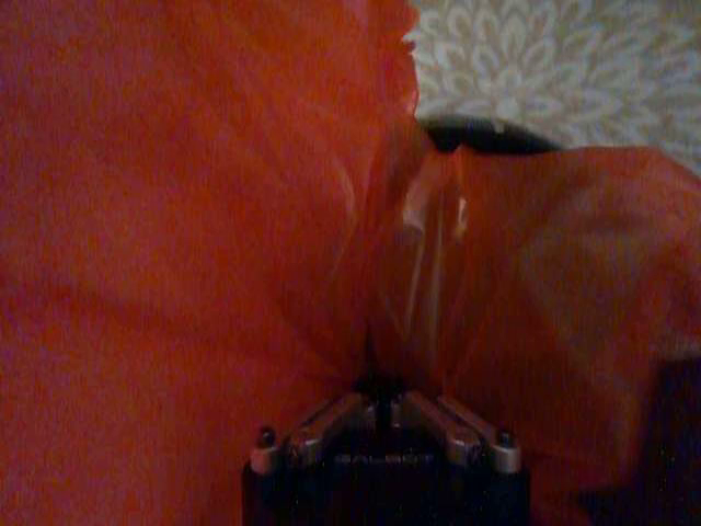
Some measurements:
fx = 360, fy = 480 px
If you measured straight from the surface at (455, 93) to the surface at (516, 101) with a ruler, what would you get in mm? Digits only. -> 84
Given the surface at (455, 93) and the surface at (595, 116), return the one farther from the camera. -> surface at (455, 93)
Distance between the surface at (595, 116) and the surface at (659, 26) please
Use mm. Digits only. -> 125
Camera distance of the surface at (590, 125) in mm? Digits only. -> 437
